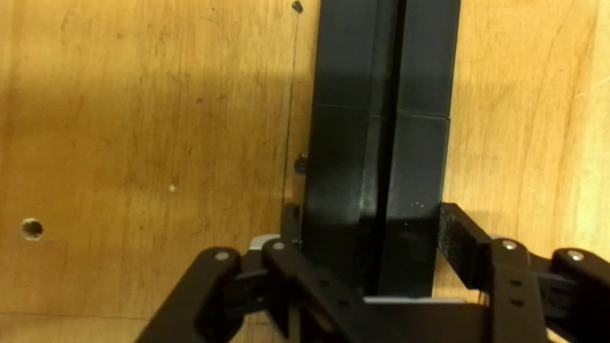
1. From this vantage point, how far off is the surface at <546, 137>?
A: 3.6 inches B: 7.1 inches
B: 7.1 inches
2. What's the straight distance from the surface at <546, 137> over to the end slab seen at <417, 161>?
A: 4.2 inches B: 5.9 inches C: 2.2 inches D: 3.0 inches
D: 3.0 inches
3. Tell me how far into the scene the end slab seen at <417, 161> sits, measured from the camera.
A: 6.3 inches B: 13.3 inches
A: 6.3 inches
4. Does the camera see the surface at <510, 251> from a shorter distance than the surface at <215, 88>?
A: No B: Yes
B: Yes
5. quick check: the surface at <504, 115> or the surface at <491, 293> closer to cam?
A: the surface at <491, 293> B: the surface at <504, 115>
A: the surface at <491, 293>
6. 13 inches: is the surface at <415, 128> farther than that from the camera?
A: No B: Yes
A: No
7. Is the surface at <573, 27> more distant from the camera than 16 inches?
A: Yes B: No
B: No
